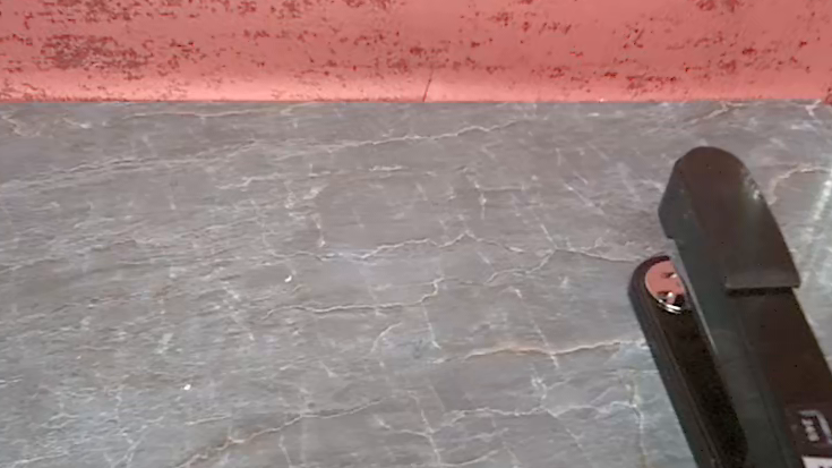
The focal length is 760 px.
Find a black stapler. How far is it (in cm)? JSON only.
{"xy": [743, 366], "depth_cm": 22.4}
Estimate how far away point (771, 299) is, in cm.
23.4
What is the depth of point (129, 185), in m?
0.349
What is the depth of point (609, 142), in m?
0.395
